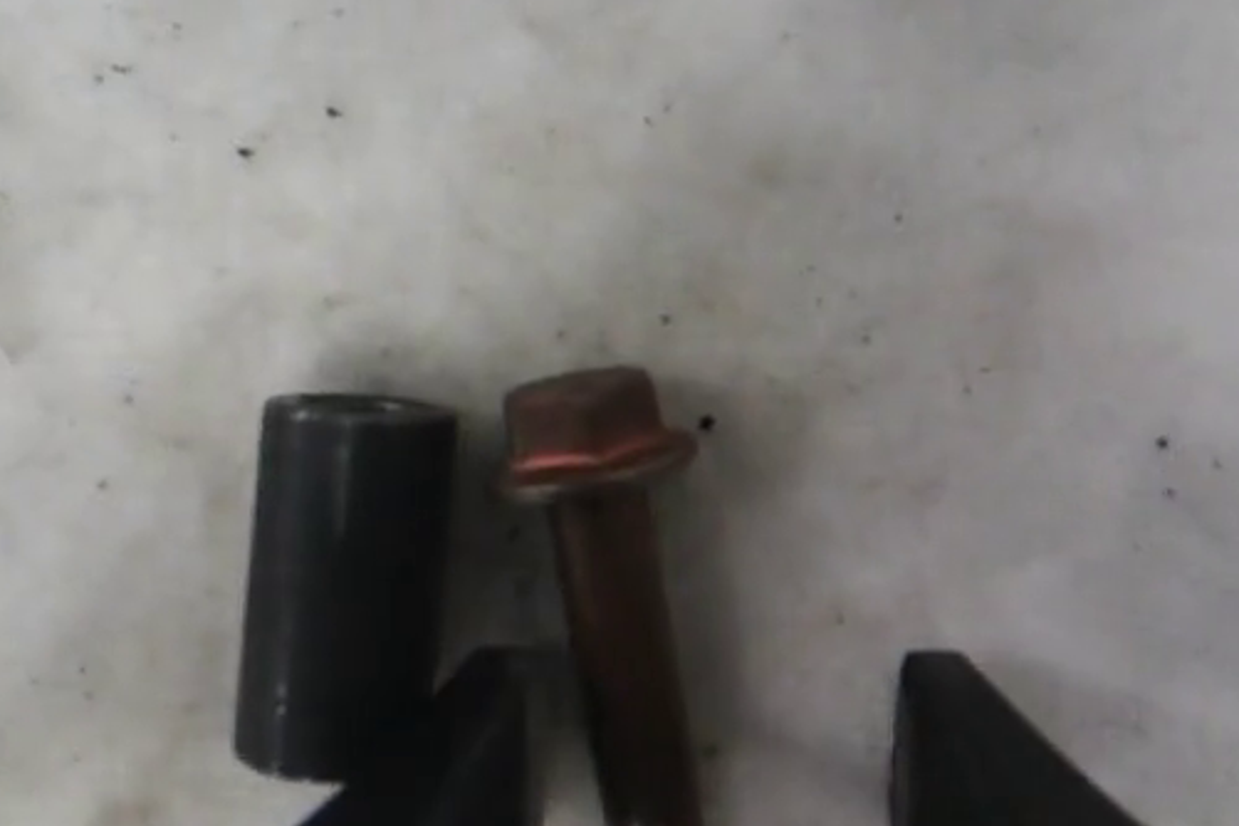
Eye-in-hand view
How far away from the viewer does the short black cylindrical sleeve at [349, 579] sit?
[a] 7 cm
[b] 24 cm
[c] 11 cm
[d] 16 cm
Answer:
c
How distant is the copper-coloured hex flange bolt at [609, 589] from the short black cylindrical sleeve at [349, 579]?
[a] 4 cm
[b] 1 cm
[c] 2 cm
Answer:
c
Along whichever side is longest, how long is the short black cylindrical sleeve at [349, 579]?
[a] 1 cm
[b] 2 cm
[c] 6 cm
[d] 3 cm
Answer:
d
